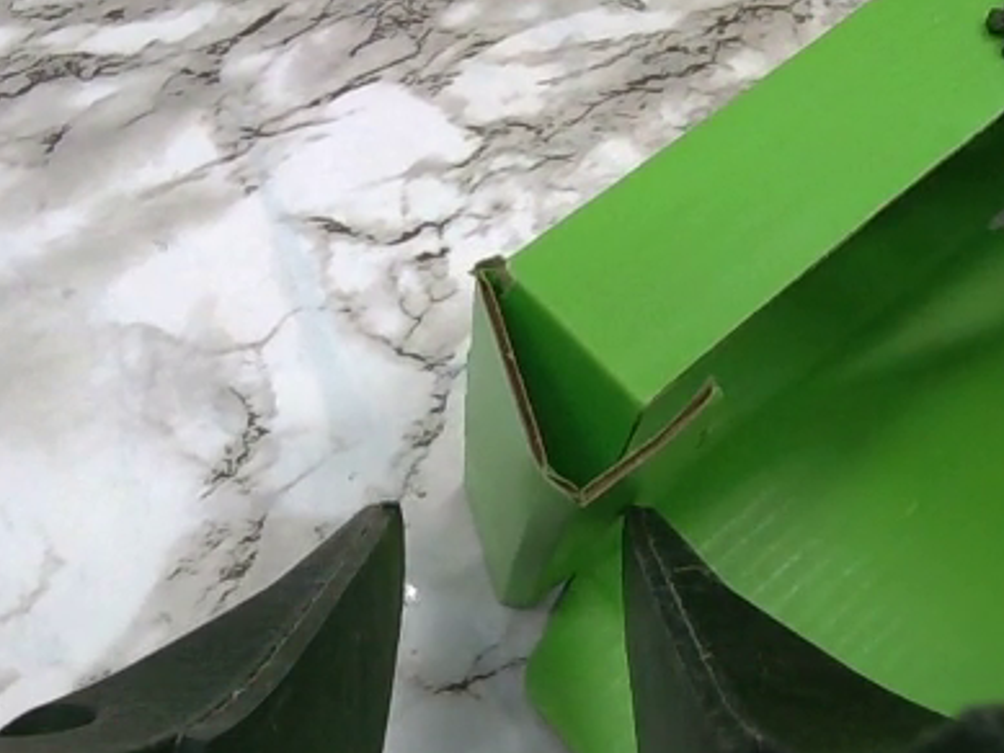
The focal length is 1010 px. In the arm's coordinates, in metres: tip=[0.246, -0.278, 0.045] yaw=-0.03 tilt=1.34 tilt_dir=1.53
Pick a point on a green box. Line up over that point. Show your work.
Green box: pixel (997, 460)
Spot straight below the gripper: (510, 534)
Gap right in the picture ~ 0.093 m
Gap up in the picture ~ 0.027 m
Picture right, in the arm's axes = (cos(yaw), sin(yaw)) = (cos(-0.03), sin(-0.03)) = (1.000, -0.030)
Picture up, in the arm's axes = (-sin(yaw), cos(yaw)) = (0.030, 1.000)
Move = gap right * picture right + gap up * picture up = 0.093 * (1.000, -0.030) + 0.027 * (0.030, 1.000) = (0.094, 0.024) m
New position = tip + move = (0.246, -0.278) + (0.094, 0.024) = (0.340, -0.254) m
Length of the move = sqrt(0.094**2 + 0.024**2) = 0.097 m
Lined up to begin with (within 0.02 m)? 0.097 >= 0.02, so no
